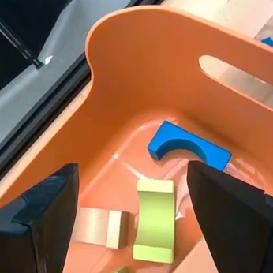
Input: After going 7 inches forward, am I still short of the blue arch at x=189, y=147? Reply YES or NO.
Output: NO
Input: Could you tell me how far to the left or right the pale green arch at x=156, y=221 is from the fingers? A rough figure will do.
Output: 3 centimeters to the right
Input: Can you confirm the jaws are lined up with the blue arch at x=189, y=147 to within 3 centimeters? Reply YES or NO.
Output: NO
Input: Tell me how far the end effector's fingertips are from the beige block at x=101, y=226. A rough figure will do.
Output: approximately 12 centimeters
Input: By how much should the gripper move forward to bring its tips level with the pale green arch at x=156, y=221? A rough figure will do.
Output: approximately 7 centimeters
